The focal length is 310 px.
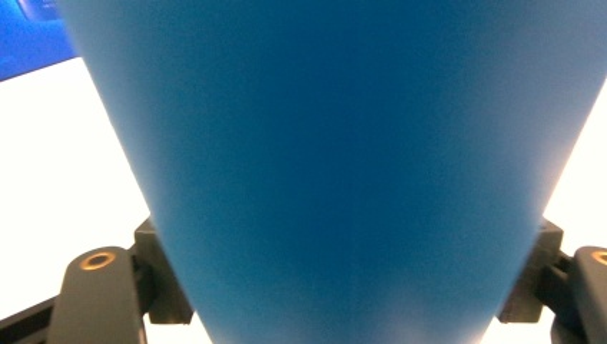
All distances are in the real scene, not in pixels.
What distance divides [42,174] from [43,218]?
49mm

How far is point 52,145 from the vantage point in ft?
0.746

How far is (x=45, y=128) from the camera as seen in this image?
0.250 meters

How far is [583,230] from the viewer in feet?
0.450

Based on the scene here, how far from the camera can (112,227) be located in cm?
15.9

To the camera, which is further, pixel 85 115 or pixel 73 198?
pixel 85 115

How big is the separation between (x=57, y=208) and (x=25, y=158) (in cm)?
7.8

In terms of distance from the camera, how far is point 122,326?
0.171 feet

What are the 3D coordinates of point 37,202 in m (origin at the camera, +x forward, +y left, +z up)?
(0.178, 0.153, -0.018)

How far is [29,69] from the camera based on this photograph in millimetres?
357

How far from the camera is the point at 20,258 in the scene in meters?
0.146

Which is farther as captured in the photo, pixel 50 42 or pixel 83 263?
pixel 50 42

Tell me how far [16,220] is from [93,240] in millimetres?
55

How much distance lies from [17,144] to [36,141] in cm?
1.2

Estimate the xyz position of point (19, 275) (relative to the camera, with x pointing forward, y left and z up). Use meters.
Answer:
(0.139, 0.127, -0.047)

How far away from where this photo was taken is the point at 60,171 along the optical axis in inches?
7.91

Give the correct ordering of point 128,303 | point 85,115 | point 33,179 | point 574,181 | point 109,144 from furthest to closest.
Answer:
point 85,115 → point 109,144 → point 33,179 → point 574,181 → point 128,303
